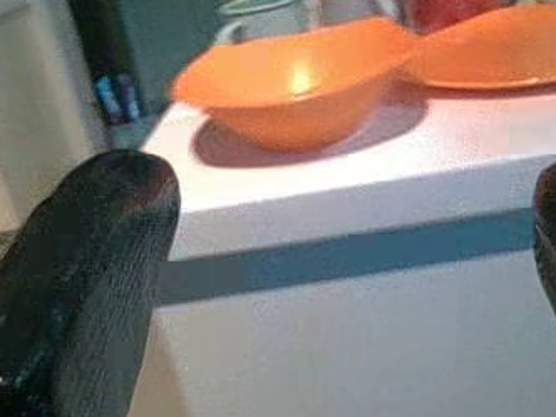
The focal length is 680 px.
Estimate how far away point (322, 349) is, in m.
0.473
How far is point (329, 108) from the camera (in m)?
0.434
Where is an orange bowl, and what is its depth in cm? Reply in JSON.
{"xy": [240, 86], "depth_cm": 54.4}
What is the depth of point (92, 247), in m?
0.072
